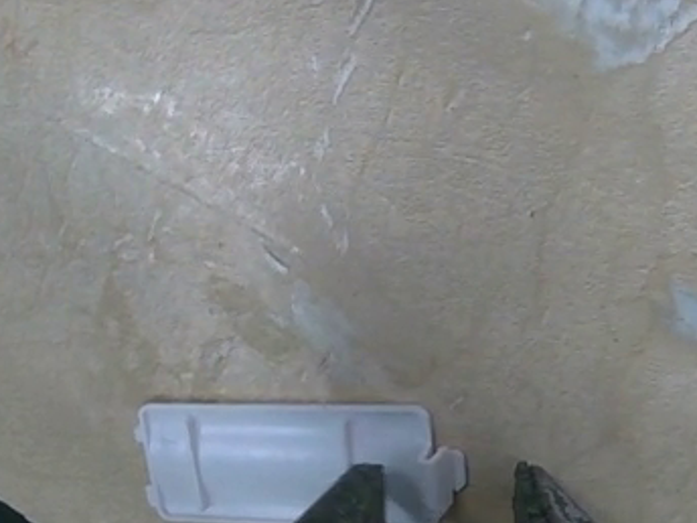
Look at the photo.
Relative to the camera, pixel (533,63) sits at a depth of 5.2 in.
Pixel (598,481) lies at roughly 5.7 in from the camera.
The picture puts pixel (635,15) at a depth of 5.0 in.
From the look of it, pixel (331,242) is 5.9 in from the camera.
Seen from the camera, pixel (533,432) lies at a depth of 5.7 in.
